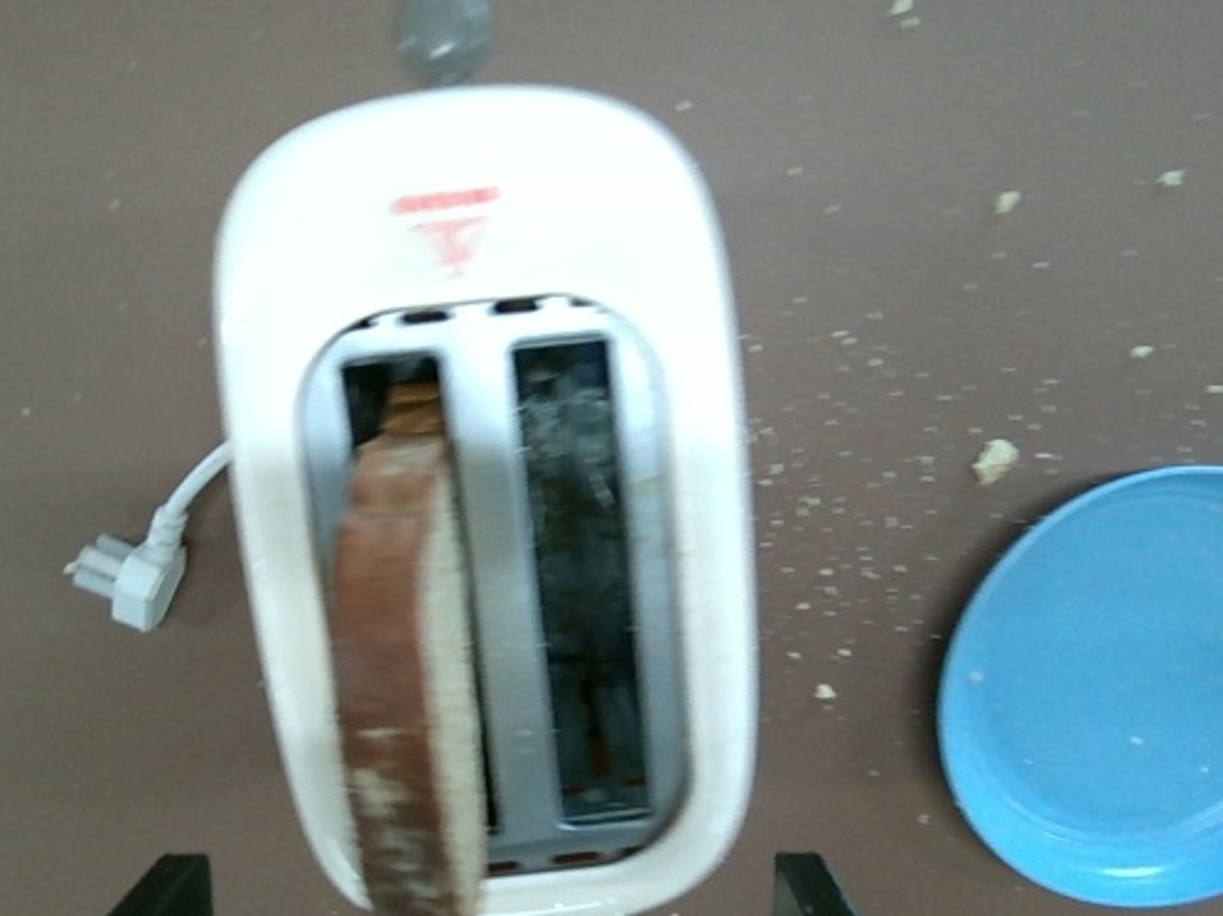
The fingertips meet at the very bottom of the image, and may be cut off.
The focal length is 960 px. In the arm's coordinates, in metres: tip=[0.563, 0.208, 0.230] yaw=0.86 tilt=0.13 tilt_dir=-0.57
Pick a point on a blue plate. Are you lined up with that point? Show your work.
Blue plate: at (1140, 676)
Where the gripper would land: (509, 682)
Gap right in the image ≈ 0.273 m
Gap up in the image ≈ -0.070 m
Image right, in the arm's axes = (cos(yaw), sin(yaw)) = (cos(0.86), sin(0.86)) = (0.652, 0.758)
Image up, in the arm's axes = (-sin(yaw), cos(yaw)) = (-0.758, 0.652)
Move = gap right · image right + gap up · image up = 0.273 · (0.652, 0.758) + (-0.070) · (-0.758, 0.652) = (0.231, 0.161) m
Goal = tip + move = (0.563, 0.208) + (0.231, 0.161) = (0.794, 0.369) m
Distance to move = √(0.231² + 0.161²) = 0.282 m
Lined up (within 0.02 m)? 0.282 ≥ 0.02, so no
